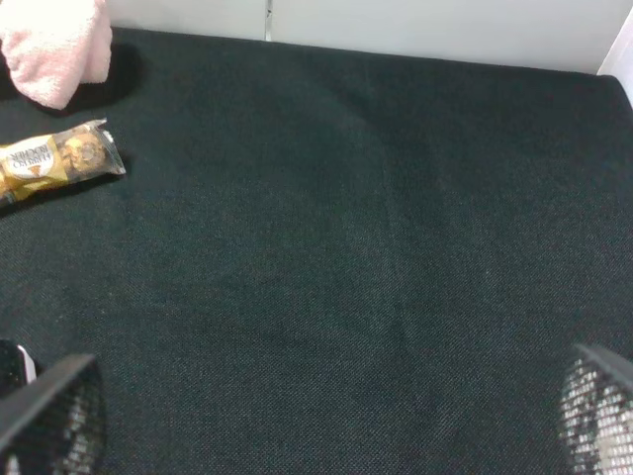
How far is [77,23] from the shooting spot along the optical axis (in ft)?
1.78

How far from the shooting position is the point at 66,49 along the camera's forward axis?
54.0 cm

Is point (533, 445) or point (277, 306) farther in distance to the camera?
point (277, 306)

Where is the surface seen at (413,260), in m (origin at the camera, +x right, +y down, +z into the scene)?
(0.082, 0.016, 0.490)

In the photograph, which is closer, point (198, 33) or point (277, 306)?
point (277, 306)

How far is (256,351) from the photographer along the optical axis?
0.42 metres

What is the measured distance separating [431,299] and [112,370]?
239mm

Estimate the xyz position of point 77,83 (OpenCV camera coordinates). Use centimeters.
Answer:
(-22.1, -14.7, 56.1)

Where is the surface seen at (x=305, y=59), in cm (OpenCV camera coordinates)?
(-1.0, -20.1, 66.2)

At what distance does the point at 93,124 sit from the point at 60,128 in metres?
0.06

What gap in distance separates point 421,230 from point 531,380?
0.15 metres

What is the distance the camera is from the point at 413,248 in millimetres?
498

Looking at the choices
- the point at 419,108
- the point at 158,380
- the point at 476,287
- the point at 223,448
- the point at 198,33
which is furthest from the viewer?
the point at 198,33

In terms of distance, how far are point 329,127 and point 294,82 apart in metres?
0.08

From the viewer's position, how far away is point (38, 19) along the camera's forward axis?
0.53 m

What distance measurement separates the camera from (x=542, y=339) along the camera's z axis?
45.2 centimetres

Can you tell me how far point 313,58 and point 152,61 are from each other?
0.17 metres

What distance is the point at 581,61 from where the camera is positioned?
0.71 meters

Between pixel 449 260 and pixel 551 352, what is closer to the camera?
pixel 551 352

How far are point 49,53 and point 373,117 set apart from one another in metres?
0.31

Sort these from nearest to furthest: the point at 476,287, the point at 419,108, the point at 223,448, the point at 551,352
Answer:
the point at 223,448 < the point at 551,352 < the point at 476,287 < the point at 419,108

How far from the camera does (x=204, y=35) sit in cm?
68.5

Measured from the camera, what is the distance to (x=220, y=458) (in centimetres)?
37.2
